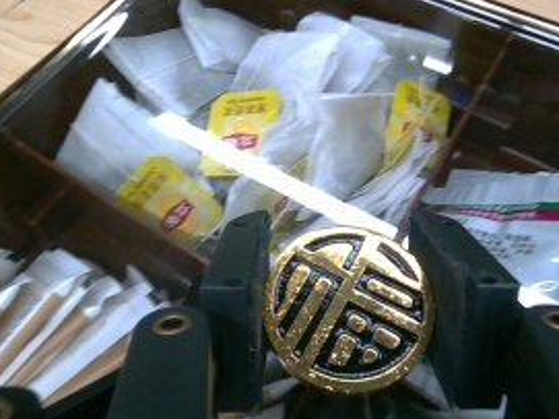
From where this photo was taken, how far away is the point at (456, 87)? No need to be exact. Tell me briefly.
In camera coordinates, the point at (456, 87) has a depth of 179 millimeters.
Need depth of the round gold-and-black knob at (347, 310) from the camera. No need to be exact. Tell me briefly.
The round gold-and-black knob at (347, 310) appears at a camera distance of 84 millimeters.
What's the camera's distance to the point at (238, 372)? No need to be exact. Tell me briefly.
In this image, the depth of the point at (238, 372) is roughly 74 millimeters.
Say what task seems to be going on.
Lifting or placing a clear lid by its knob
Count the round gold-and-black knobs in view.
Just one
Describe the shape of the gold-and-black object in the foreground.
It is round, like a disc, with a raised gold design on its face.
